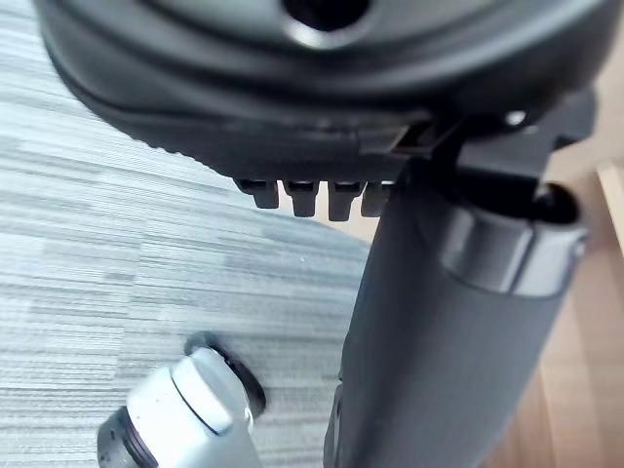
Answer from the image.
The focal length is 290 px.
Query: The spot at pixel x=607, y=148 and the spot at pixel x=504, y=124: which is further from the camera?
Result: spot at pixel x=607, y=148
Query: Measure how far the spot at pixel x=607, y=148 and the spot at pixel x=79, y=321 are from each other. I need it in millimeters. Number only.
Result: 809
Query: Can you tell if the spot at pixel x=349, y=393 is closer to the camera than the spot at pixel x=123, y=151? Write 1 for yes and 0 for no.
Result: 1
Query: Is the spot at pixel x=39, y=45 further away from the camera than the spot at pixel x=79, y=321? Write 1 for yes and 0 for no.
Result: 1
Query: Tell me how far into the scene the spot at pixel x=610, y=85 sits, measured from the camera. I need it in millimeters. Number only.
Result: 277
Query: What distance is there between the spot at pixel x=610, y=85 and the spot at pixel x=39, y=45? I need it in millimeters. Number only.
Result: 984
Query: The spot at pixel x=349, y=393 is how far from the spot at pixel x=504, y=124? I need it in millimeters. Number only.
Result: 63
